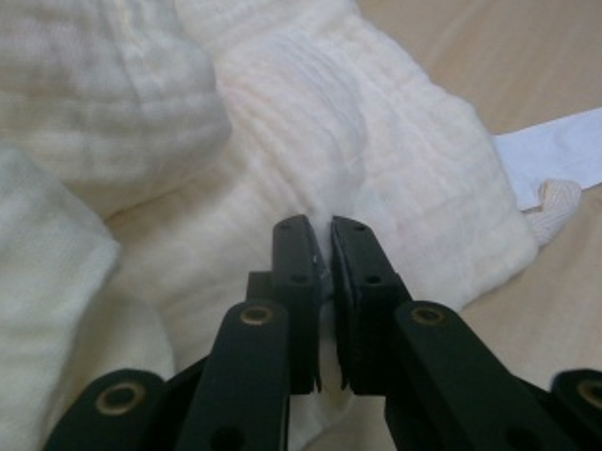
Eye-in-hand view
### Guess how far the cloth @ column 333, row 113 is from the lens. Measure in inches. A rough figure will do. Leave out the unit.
5

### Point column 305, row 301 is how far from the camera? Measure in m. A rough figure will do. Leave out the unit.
0.08

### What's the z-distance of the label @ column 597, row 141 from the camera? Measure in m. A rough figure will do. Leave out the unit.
0.16

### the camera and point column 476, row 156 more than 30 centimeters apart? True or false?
false

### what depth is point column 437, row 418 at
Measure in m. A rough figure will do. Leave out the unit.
0.05

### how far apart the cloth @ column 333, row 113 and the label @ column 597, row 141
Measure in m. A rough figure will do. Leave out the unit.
0.10

